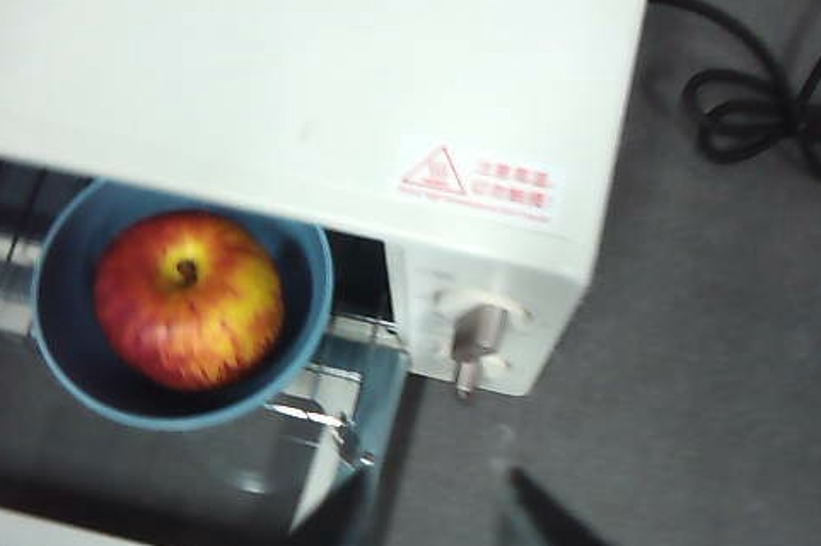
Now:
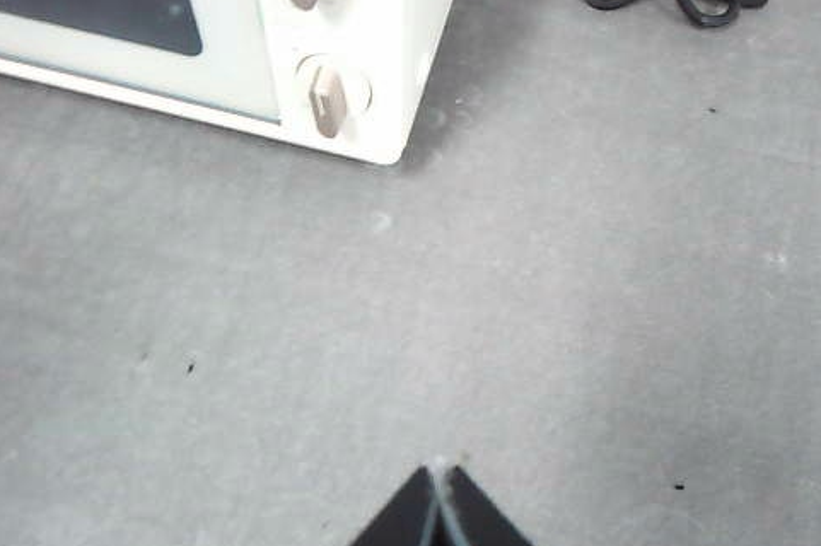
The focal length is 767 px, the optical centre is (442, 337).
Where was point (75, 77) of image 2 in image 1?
hidden
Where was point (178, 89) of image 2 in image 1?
hidden
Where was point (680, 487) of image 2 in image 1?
out of view
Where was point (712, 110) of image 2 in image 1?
out of view
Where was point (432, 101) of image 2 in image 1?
hidden
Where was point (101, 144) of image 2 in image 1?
hidden
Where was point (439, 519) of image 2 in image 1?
on the gripper
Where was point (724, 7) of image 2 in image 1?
out of view
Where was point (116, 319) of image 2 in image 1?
out of view
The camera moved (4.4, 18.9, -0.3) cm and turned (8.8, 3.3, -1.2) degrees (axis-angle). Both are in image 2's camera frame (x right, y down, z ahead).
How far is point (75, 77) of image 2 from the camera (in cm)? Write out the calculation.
Match in image 1: hidden, so can't triangulate
Depth by eye ~ 42.1 cm
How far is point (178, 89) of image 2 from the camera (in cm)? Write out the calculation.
Match in image 1: hidden, so can't triangulate
Depth by eye ~ 41.0 cm
